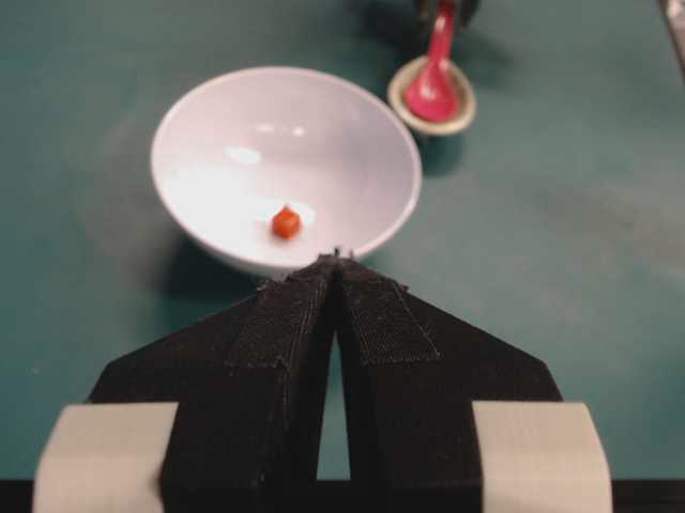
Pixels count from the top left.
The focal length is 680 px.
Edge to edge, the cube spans 1.4 centimetres.
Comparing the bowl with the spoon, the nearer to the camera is the bowl.
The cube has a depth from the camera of 29.7 centimetres.
